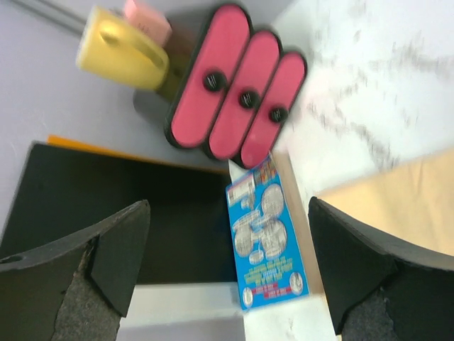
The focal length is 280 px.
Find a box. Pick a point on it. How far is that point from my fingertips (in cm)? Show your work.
Where the fingertips would meet: pixel (227, 206), depth ≈ 14.9 cm
Box: pixel (268, 263), depth ≈ 37.3 cm
Ahead = object depth - fingertip depth = 37.3 - 14.9 = 22.4 cm
Right of the fingertips ≈ 5.2 cm
Down from the fingertips ≈ 10.4 cm
Total distance = sqrt(ahead^2 + right^2 + down^2) = sqrt(22.4^2 + 5.2^2 + 10.4^2) = 25.2 cm
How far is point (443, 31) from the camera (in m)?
0.293
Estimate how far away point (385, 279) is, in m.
0.076
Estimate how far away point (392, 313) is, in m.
0.073
